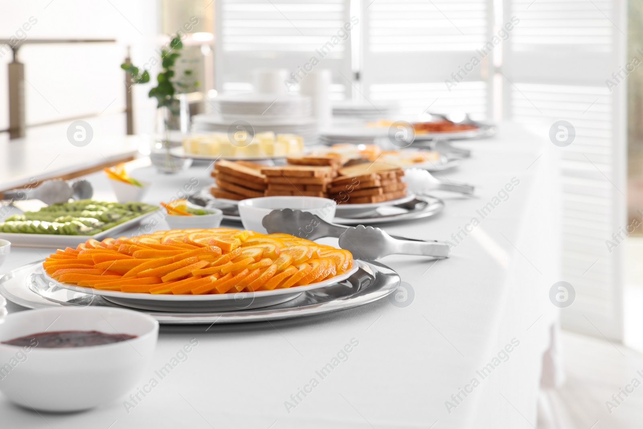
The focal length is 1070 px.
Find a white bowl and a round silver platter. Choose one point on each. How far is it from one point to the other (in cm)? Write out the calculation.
White bowl: at (272, 203), depth: about 114.9 cm
Round silver platter: at (361, 219), depth: about 124.3 cm
Gap across the image: about 10.1 cm
Depth gap = 124.3 - 114.9 = 9.4 cm
Distance = sqrt(gap across the image^2 + depth gap^2) = sqrt(10.1^2 + 9.4^2) = 13.8 cm
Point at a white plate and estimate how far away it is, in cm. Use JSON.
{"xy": [202, 301], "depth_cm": 86.9}
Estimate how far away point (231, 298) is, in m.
0.866
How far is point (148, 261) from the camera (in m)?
0.882
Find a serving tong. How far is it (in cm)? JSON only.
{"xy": [350, 235], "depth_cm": 103.1}
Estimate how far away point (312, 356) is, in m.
0.825
